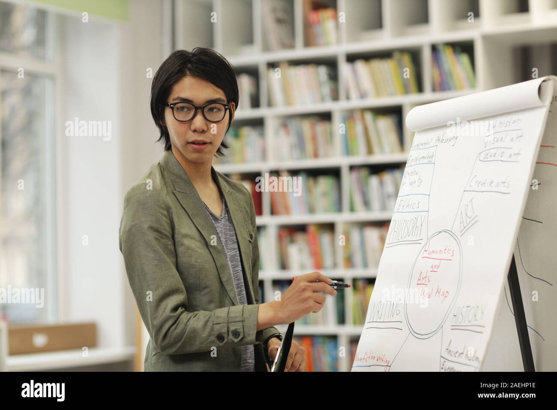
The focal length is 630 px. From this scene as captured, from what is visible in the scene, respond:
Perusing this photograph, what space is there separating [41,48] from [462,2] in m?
2.54

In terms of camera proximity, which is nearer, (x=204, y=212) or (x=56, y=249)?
(x=204, y=212)

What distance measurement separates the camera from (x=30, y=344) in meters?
3.54

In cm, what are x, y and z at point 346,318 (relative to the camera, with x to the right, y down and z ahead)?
(37, 62, 349)

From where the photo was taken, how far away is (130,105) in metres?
3.93

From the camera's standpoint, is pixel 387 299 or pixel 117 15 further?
pixel 117 15

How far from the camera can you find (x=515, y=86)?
161 cm

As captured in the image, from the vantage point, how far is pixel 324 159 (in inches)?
141

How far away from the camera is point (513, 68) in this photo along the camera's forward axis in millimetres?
3561

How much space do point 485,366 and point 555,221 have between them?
45 cm

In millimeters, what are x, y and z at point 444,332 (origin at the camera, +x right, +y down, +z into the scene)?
(411, 313, 1564)

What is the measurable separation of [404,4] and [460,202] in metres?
2.25

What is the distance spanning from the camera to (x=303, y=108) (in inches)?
143

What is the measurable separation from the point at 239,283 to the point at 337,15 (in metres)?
2.45

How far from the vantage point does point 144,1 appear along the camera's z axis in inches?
157

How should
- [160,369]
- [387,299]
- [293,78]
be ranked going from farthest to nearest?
[293,78] → [387,299] → [160,369]

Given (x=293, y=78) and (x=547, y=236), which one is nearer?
(x=547, y=236)

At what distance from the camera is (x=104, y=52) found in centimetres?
393

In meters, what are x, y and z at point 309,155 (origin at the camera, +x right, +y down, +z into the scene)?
(0.18, -0.28, 3.64)

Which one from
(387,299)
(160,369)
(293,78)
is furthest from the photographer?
(293,78)

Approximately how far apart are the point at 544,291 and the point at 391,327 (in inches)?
16.0

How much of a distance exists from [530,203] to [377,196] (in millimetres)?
1808

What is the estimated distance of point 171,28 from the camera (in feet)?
13.2
